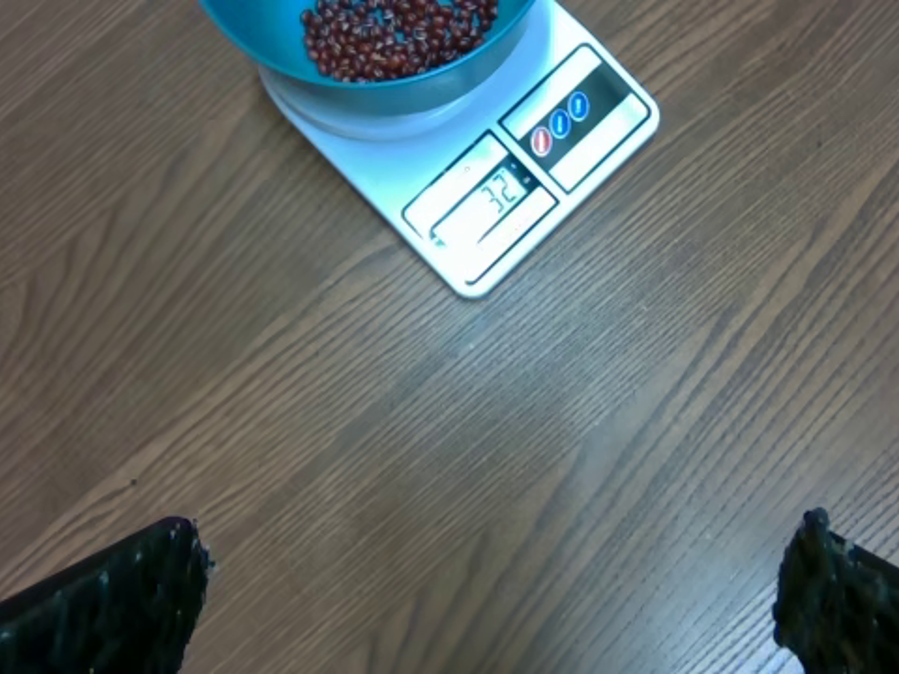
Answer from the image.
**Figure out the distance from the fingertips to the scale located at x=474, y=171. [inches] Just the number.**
10.4

